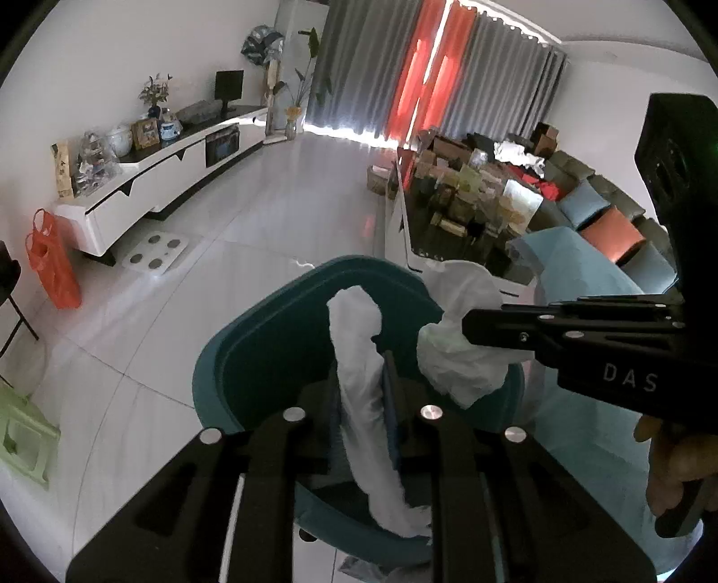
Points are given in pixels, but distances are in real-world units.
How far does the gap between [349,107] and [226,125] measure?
1.91 metres

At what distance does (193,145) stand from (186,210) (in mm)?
425

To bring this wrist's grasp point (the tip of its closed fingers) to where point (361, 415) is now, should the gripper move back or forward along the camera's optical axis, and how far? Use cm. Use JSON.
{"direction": "back", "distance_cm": 3.9}

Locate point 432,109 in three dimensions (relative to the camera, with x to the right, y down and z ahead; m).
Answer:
(0.888, -2.267, 2.797)

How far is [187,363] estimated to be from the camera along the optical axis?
30.75 inches

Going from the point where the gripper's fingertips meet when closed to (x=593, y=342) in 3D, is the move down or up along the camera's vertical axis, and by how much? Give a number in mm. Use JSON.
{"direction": "up", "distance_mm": 19}

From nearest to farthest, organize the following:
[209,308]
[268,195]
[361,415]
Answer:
1. [361,415]
2. [209,308]
3. [268,195]

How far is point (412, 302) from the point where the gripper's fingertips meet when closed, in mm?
89

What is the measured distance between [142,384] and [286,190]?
151.2cm

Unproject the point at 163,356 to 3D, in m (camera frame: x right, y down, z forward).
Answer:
(-0.692, 0.226, 0.764)

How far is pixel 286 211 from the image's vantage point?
1568 mm

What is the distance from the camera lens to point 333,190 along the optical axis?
6.220ft

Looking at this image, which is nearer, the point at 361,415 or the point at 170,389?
the point at 361,415

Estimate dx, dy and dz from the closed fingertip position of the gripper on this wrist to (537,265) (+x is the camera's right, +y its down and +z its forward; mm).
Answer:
(270, -75, 229)

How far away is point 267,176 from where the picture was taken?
1.89 m

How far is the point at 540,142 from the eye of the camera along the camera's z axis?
2489 mm

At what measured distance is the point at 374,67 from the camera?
2.51 metres

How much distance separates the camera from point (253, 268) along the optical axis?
1173 millimetres

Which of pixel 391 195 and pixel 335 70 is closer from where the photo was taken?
pixel 391 195

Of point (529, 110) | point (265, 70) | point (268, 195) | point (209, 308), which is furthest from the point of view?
point (529, 110)

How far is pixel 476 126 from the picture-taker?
2.83 meters

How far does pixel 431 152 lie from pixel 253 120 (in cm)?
168.8

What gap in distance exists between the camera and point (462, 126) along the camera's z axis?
2870mm

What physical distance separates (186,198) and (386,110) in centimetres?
262.9

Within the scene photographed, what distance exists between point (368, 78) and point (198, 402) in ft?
12.02

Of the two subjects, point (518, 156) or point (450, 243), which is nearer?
point (450, 243)

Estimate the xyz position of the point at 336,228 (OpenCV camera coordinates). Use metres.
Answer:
(-0.139, -0.362, 1.541)
